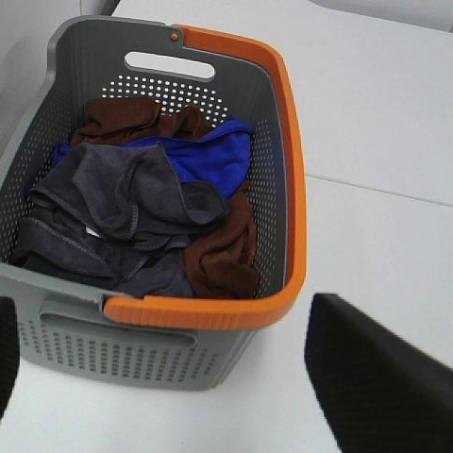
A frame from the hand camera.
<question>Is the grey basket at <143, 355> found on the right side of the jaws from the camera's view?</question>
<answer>No</answer>
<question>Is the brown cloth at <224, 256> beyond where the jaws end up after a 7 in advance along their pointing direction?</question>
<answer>Yes</answer>
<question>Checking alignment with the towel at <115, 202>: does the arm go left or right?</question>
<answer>left</answer>
